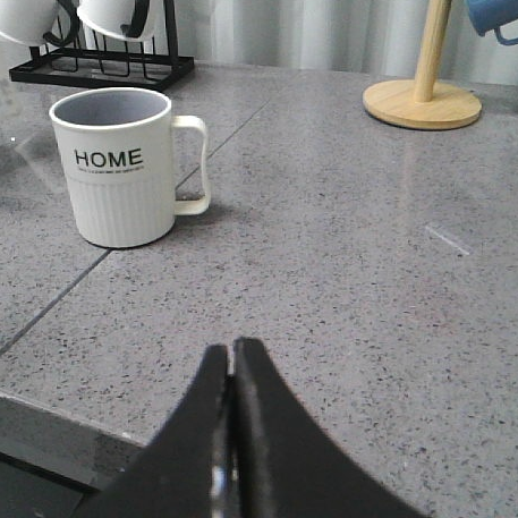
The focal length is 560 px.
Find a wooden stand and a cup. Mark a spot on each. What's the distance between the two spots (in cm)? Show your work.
Wooden stand: pixel (421, 103), depth ≈ 61.9 cm
Cup: pixel (113, 132), depth ≈ 35.7 cm
Gap across the image ≈ 29.5 cm
Depth gap = 61.9 − 35.7 = 26.2 cm
Total distance = √(gap across the image² + depth gap²) = √(29.5² + 26.2²) = 39.5 cm
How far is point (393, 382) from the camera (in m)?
0.30
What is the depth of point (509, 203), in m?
0.45
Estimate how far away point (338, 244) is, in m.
0.41
